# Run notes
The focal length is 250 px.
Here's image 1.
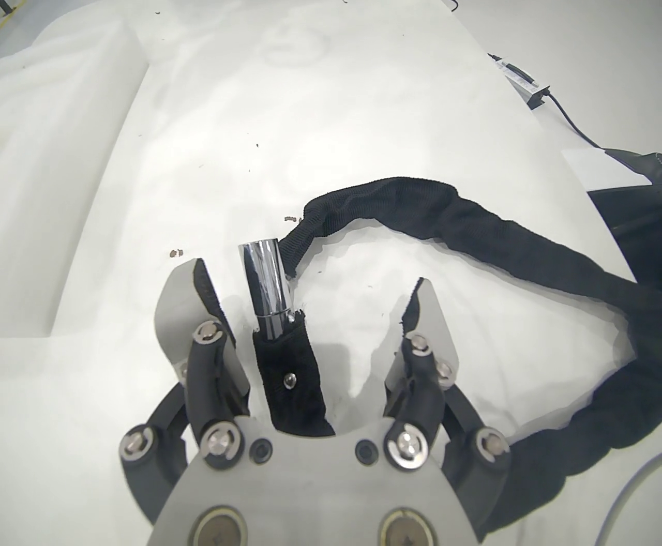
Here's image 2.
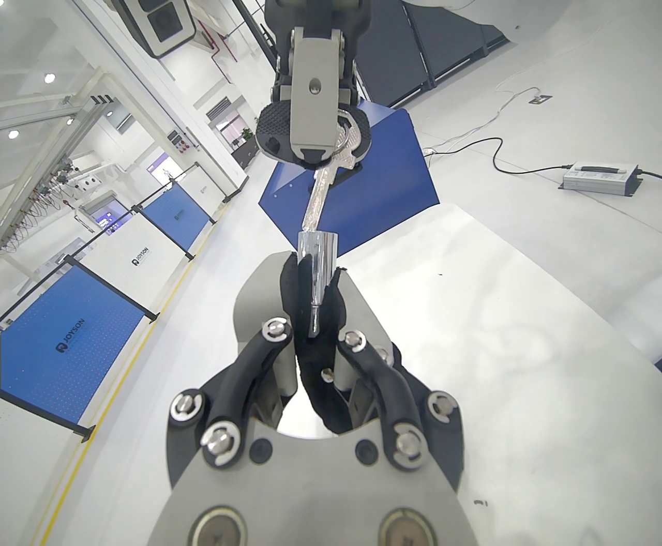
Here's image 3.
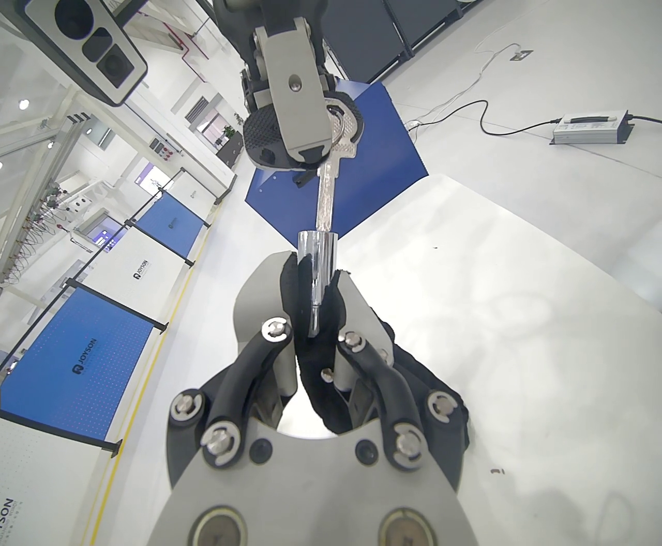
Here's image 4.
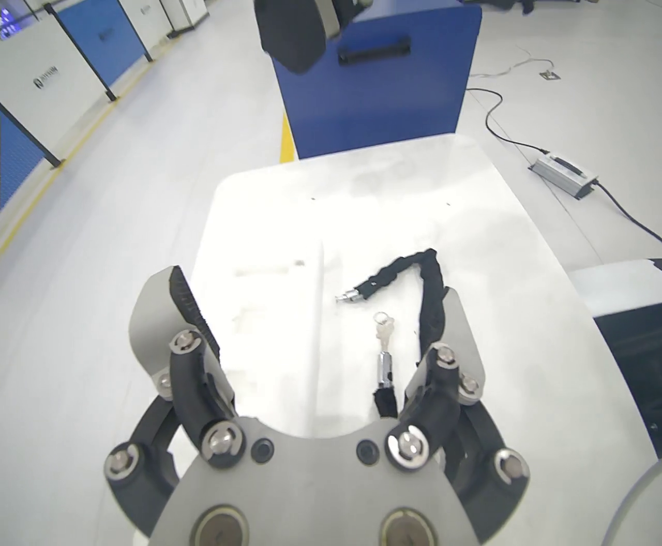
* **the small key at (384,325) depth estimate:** 34.6 centimetres.
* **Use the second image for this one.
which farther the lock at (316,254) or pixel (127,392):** Pixel (127,392).
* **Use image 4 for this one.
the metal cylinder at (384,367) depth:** 30.8 centimetres.
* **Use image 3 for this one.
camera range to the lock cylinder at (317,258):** 11.2 centimetres.
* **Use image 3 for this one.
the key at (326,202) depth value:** 12.3 centimetres.
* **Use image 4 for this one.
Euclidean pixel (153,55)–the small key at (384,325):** 599.2 centimetres.
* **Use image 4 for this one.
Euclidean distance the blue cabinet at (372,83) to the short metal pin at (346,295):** 46.5 centimetres.
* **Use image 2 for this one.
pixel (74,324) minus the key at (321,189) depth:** 223.9 centimetres.
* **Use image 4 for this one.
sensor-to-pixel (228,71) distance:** 274.5 centimetres.
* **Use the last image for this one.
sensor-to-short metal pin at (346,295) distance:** 37.9 centimetres.
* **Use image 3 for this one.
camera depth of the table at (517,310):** 29.0 centimetres.
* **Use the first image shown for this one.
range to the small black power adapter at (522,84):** 96.8 centimetres.
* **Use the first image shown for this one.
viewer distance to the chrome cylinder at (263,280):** 11.2 centimetres.
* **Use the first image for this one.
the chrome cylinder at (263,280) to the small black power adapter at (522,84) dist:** 149.5 centimetres.
